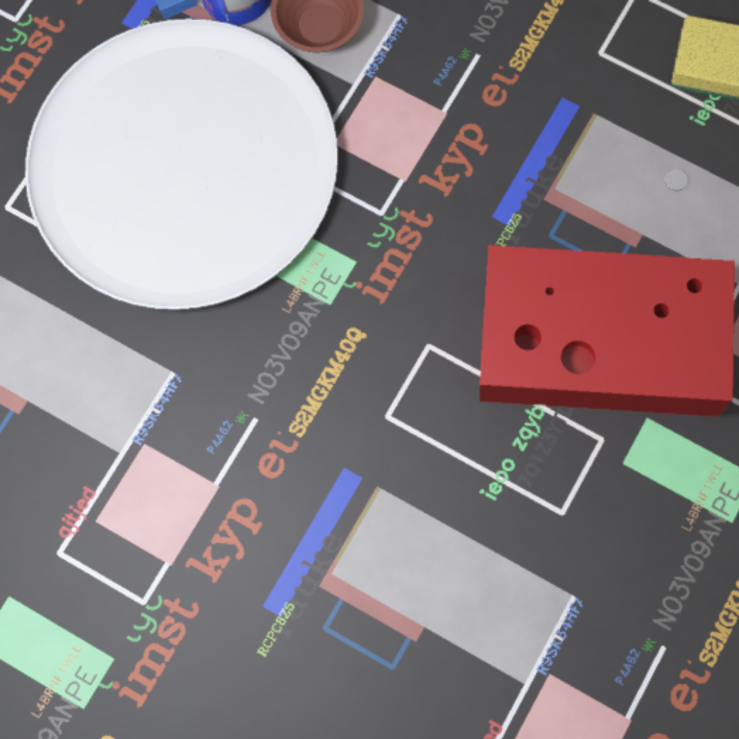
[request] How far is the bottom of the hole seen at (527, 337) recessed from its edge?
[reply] 0.032 m
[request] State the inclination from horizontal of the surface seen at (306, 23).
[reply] 2 degrees
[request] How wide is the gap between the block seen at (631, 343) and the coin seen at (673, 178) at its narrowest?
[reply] 0.084 m
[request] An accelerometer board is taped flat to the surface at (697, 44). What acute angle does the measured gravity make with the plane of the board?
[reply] 90 degrees
